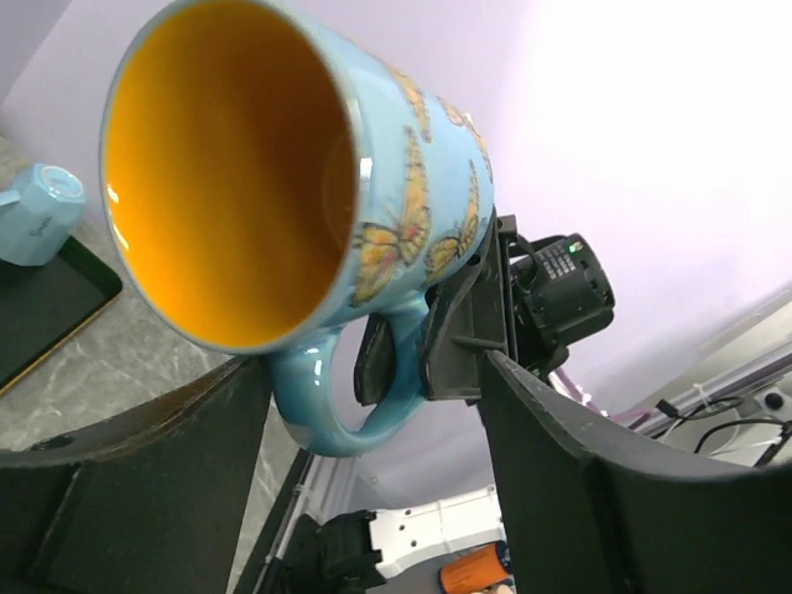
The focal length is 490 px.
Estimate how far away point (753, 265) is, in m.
0.726
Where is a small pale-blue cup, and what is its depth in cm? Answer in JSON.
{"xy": [36, 214], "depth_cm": 54.1}
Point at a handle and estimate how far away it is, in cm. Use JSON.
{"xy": [334, 415], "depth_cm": 13.8}
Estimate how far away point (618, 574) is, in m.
0.063
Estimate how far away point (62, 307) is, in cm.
59.5
